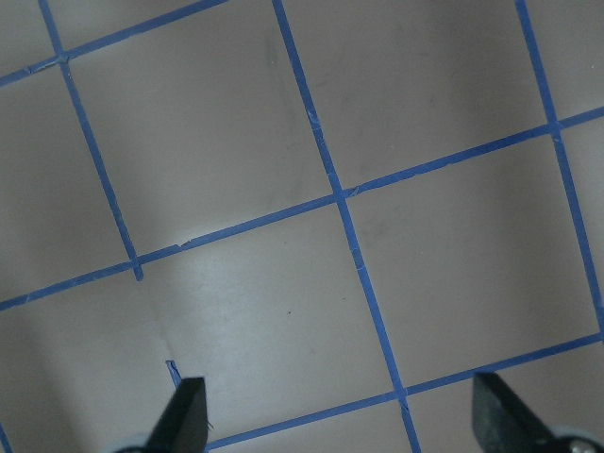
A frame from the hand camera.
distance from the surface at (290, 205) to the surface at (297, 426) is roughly 26.2 cm
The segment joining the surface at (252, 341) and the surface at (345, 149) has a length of 24.3 cm.
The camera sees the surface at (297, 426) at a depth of 51.9 cm.
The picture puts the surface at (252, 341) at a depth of 50.9 cm.
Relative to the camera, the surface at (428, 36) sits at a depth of 45.8 cm.
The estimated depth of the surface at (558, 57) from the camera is 45.4 cm.
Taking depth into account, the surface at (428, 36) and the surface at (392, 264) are 24.6 cm apart.
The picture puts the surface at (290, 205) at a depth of 48.8 cm.
